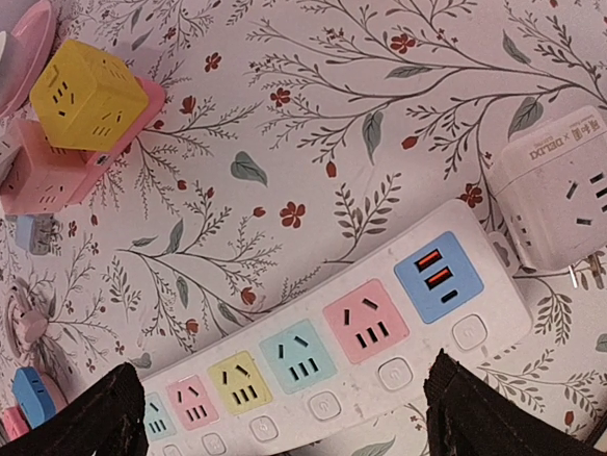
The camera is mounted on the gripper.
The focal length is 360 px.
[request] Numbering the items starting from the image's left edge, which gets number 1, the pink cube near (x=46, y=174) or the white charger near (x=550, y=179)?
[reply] the pink cube
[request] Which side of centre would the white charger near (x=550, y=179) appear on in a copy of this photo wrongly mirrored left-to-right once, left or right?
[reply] left
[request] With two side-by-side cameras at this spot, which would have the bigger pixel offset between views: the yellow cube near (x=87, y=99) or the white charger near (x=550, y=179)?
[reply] the white charger
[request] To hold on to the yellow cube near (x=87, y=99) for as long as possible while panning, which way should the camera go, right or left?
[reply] left
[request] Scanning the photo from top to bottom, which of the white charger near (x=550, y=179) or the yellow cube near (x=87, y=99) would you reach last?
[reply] the white charger
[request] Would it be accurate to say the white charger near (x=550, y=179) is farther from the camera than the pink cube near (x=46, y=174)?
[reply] no
